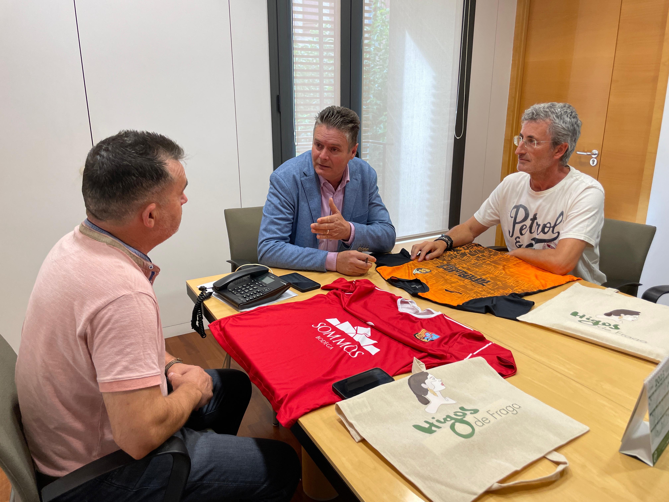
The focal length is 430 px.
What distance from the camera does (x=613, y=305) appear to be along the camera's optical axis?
146cm

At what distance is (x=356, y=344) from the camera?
4.17 ft

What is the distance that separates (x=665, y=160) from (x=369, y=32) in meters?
2.34

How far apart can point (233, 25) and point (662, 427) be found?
9.88 feet

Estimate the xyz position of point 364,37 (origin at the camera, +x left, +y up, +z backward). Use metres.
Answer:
(-0.24, 1.66, -3.36)

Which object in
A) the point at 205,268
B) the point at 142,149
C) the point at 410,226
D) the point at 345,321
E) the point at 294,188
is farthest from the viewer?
the point at 410,226

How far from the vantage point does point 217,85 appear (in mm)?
2885

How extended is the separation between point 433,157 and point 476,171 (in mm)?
537

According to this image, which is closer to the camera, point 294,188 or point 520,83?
point 294,188

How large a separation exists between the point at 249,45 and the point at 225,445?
103 inches

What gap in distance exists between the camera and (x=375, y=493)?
773 millimetres

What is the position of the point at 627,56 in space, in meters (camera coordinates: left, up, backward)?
(-2.20, 1.46, -3.23)

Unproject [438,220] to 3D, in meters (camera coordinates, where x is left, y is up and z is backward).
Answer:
(-1.02, 0.31, -4.24)

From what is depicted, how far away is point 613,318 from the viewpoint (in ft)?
4.55

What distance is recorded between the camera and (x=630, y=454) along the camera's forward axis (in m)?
0.87

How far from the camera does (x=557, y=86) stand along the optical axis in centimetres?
375

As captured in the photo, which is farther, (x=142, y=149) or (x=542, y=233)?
(x=542, y=233)

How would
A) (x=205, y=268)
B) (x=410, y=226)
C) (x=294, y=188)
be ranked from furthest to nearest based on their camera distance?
(x=410, y=226) → (x=205, y=268) → (x=294, y=188)

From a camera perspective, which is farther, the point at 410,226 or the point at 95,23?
the point at 410,226

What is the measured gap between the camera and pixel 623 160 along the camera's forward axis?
3334 mm

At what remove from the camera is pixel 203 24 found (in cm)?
276

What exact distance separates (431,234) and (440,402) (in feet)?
11.2

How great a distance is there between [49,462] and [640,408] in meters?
1.32
